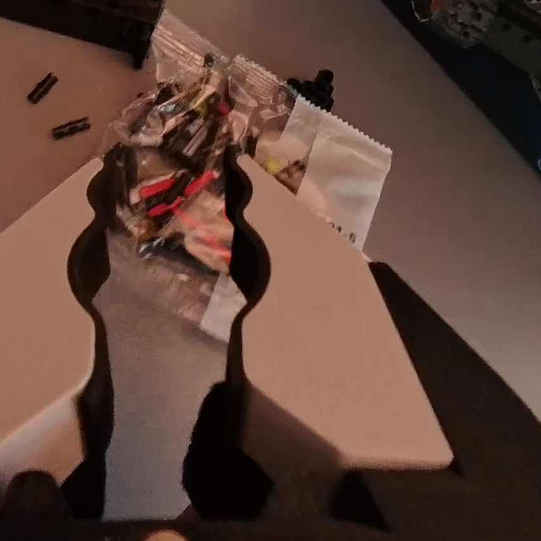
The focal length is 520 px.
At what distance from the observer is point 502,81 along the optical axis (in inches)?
10.57

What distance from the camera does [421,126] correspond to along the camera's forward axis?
0.27 metres

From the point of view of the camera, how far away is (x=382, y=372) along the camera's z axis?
80mm

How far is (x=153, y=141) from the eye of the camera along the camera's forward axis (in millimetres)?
198

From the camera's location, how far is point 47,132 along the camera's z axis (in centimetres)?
20.2
